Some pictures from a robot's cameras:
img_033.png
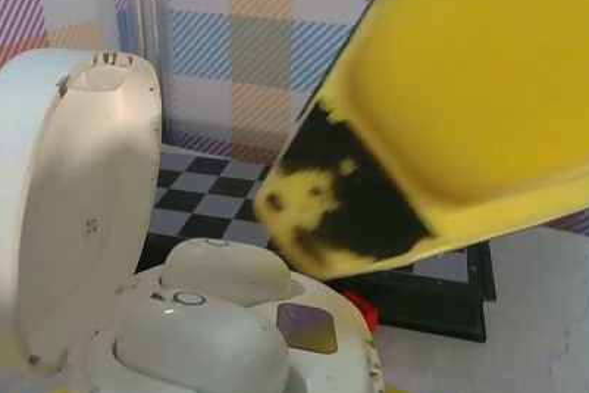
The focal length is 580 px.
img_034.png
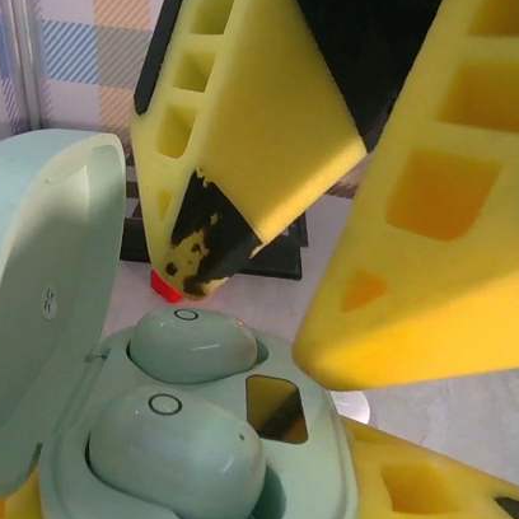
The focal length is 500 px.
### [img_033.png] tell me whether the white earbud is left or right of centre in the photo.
left

